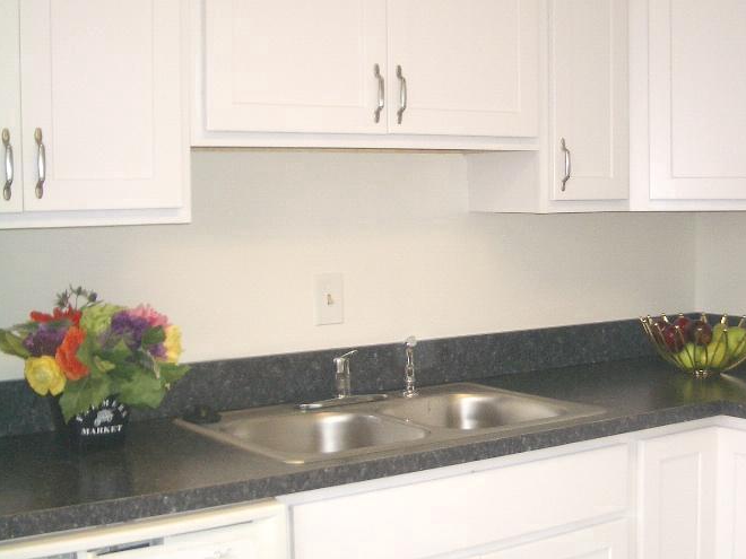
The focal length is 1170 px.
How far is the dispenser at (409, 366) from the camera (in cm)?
294.6
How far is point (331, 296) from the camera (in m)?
2.890
